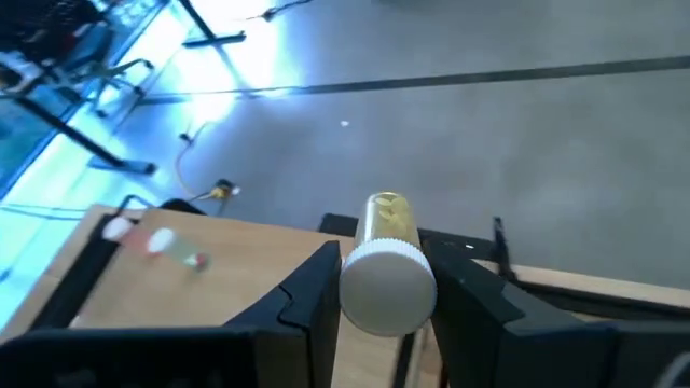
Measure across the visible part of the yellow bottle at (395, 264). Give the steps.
True size ~ 2.1 cm
Edge pixels: (343, 264), (429, 264)
Size in pixels = 429 - 343 = 86 px
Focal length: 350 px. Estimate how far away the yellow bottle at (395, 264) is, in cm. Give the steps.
Distance = focal length * true size / size in pixels = 350 * 2.1 / 86 = 8.5 cm
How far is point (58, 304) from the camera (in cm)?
63.9
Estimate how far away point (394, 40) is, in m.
2.106
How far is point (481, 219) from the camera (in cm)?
132.3
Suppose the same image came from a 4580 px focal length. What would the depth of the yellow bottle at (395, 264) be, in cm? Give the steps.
Distance = focal length * true size / size in pixels = 4580 * 2.1 / 86 = 111.8 cm
